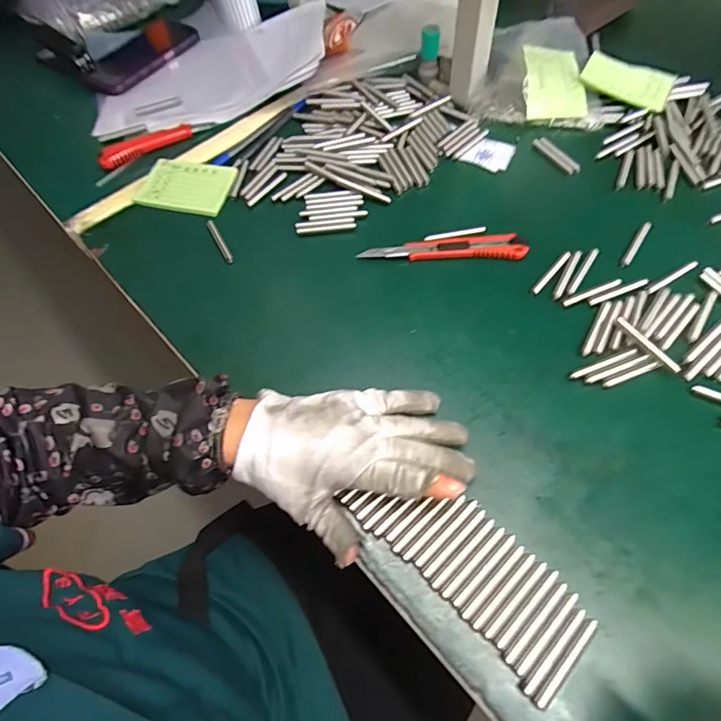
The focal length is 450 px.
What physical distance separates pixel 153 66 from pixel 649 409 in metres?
0.770

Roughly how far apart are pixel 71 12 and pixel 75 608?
0.852 metres

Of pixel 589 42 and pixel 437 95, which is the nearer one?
pixel 437 95

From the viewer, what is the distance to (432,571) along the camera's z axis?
29.2cm

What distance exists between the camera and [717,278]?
15.76 inches

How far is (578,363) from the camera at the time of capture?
36.8 centimetres

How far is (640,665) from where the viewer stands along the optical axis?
26.7 cm

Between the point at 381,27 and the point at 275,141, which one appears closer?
the point at 275,141

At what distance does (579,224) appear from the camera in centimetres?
43.6

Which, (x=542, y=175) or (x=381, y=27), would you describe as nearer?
(x=542, y=175)

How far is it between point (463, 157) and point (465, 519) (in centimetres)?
39.0

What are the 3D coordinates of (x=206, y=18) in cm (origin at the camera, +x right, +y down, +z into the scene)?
(-23.2, -51.5, 68.4)

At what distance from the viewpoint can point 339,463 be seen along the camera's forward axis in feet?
0.956

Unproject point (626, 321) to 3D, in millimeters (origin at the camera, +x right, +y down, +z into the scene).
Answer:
(219, -32, 375)

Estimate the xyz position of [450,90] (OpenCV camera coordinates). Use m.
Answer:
(0.108, -0.324, 0.545)

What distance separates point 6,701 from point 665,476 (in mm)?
379

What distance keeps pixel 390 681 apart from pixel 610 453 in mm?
316

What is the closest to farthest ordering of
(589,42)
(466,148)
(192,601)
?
1. (192,601)
2. (466,148)
3. (589,42)

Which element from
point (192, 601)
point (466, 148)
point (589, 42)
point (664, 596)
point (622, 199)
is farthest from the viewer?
point (589, 42)

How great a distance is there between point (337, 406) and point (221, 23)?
0.654m

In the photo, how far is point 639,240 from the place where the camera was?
0.424 m

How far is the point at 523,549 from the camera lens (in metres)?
0.296

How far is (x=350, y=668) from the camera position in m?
0.458
